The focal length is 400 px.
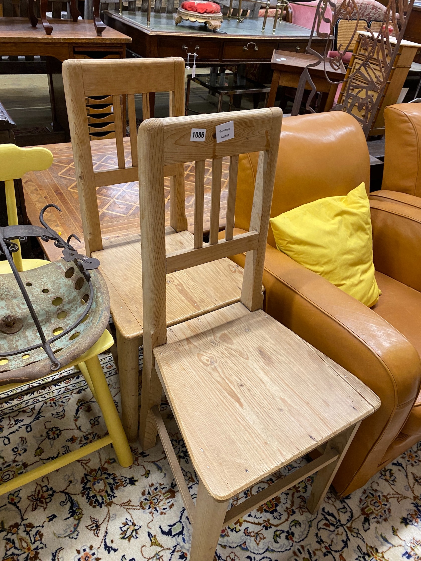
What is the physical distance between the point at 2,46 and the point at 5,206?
143 centimetres

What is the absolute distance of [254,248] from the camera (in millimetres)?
1067

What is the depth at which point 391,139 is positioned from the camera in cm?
166

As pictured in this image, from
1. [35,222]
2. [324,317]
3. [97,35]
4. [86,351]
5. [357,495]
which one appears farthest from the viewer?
[97,35]

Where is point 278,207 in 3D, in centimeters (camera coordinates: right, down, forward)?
(23, -24, 131)

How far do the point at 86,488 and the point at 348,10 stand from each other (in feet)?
8.18

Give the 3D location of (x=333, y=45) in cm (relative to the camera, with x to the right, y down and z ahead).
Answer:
(121, -231, 388)

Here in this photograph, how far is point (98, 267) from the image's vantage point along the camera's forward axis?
48.1 inches

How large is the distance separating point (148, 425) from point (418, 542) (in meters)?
0.91

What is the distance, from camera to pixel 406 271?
5.05 feet

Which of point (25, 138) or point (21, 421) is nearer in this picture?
point (21, 421)

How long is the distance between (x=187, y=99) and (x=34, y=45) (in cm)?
147

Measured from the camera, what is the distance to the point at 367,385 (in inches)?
39.5

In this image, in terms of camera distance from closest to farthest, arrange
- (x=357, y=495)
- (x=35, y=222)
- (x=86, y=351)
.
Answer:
(x=86, y=351), (x=357, y=495), (x=35, y=222)

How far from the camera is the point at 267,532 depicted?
1198 millimetres

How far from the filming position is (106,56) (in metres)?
2.68

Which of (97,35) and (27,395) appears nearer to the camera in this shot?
(27,395)

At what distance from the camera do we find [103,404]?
1.16 metres

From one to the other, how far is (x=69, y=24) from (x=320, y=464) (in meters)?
3.13

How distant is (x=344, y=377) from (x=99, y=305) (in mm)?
642

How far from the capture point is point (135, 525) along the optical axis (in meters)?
1.17

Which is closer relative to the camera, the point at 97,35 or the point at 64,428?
the point at 64,428

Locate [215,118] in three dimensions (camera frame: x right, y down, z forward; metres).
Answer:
(0.01, -0.33, 0.81)
